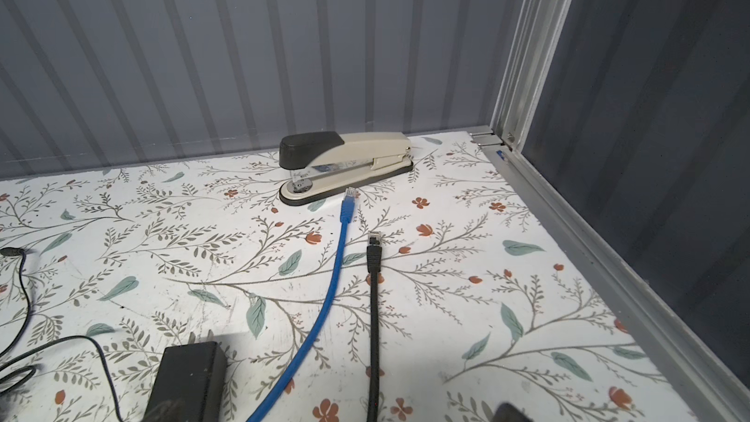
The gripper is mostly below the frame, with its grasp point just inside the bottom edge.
Along the tool axis, the stapler at column 332, row 161 sits beyond the tool tip by 26.2 centimetres.
In the wrist camera view, aligning the jaws with the stapler at column 332, row 161 takes a move of 0.1 centimetres left and 1.0 centimetres up.
